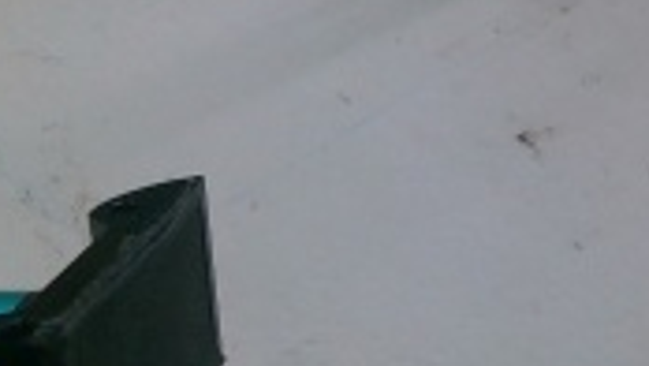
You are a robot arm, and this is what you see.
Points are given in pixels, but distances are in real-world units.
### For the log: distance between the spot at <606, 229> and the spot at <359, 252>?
around 67 mm

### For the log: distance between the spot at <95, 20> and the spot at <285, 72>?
around 72 mm

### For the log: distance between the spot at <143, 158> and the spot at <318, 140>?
around 50 mm

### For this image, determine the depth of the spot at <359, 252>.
around 209 mm

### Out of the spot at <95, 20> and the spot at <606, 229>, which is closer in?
the spot at <606, 229>

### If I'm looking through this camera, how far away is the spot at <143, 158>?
around 239 mm

